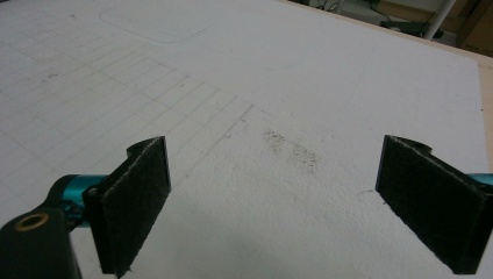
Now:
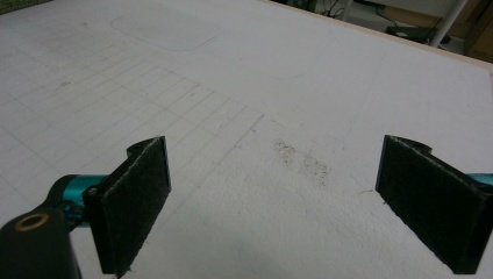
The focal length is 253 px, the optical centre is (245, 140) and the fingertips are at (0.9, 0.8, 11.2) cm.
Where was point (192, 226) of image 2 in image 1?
[180, 214]
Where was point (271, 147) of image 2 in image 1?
[260, 136]
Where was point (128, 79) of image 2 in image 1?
[116, 70]
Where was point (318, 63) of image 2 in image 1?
[308, 54]
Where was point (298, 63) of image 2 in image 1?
[288, 54]
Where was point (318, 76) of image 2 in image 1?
[308, 66]
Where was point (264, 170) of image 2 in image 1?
[253, 158]
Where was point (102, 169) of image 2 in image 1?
[90, 160]
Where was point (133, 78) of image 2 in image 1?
[121, 70]
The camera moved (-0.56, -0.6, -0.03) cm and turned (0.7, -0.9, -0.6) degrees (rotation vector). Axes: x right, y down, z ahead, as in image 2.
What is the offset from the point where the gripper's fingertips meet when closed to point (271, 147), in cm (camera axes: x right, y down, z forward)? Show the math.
In image 1: (260, 136)
Lens distortion: small
Corrected for the turn = (260, 136) rotated by (-0.7, 0.9, 0.6) degrees = (264, 139)
Parallax in y = 139 - 147 = -8 px, too small to triangulate
Depth ~ 21.1 cm
Right of the camera = (x - centre x) * depth / focal length = (271 - 245) * 21.1 / 253 = 2.2 cm
Down from the camera = (y - centre y) * depth / focal length = (147 - 140) * 21.1 / 253 = 0.6 cm
From the fingertips = (right, down, depth) - fingertips = (2.2, 0.6, 21.1) - (0.9, 0.8, 11.2) = (1.3, -0.2, 9.9) cm
Between the fingers? no
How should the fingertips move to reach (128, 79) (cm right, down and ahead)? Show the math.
In image 1: (116, 70)
Lens distortion: small
Corrected for the turn = (116, 70) rotated by (-0.7, 0.9, 0.6) degrees = (122, 73)
Parallax in x = 122 - 128 = -6 px, too small to triangulate
Depth ~ 26.1 cm
Right of the camera = (x - centre x) * depth / focal length = (128 - 245) * 26.1 / 253 = -12.1 cm
Down from the camera = (y - centre y) * depth / focal length = (79 - 140) * 26.1 / 253 = -6.3 cm
From the fingertips = (right, down, depth) - fingertips = (-12.1, -6.3, 26.1) - (0.9, 0.8, 11.2) = (-13.0, -7.1, 14.9) cm
Between the fingers? no
